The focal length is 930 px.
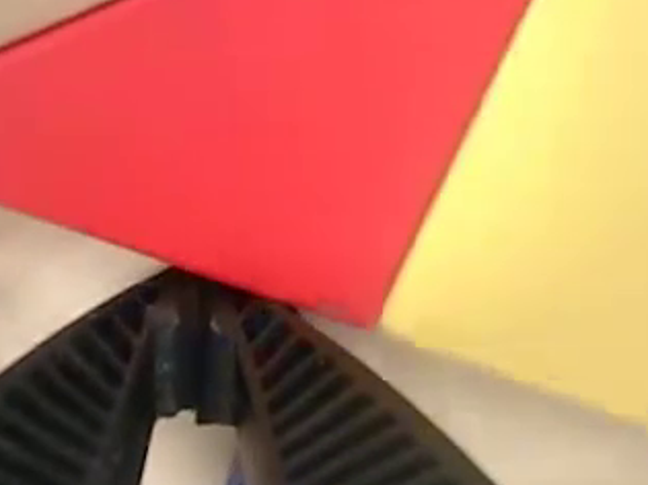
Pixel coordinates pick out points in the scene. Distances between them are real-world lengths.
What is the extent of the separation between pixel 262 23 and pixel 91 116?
22 millimetres

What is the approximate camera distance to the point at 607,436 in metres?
0.137

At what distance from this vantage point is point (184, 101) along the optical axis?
0.337 feet

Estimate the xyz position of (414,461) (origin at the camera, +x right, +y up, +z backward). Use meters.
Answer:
(0.009, -0.021, -0.093)

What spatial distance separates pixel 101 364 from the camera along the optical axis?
104 mm

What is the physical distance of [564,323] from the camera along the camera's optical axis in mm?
120

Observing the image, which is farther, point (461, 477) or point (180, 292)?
point (180, 292)

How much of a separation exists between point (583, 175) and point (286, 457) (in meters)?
0.049

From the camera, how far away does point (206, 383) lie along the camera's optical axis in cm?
11.6

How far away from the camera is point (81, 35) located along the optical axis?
0.098 meters

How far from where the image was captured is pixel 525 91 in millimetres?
108

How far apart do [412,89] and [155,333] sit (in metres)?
0.041

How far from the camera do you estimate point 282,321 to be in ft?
0.362

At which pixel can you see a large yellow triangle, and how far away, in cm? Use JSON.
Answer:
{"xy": [599, 214], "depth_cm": 11.5}

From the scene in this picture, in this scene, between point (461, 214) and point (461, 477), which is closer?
point (461, 477)

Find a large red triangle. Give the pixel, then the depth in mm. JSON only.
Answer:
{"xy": [229, 118], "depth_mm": 104}

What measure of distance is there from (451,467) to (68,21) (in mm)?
61

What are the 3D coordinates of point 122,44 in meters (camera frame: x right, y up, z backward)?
(-0.022, 0.022, -0.099)
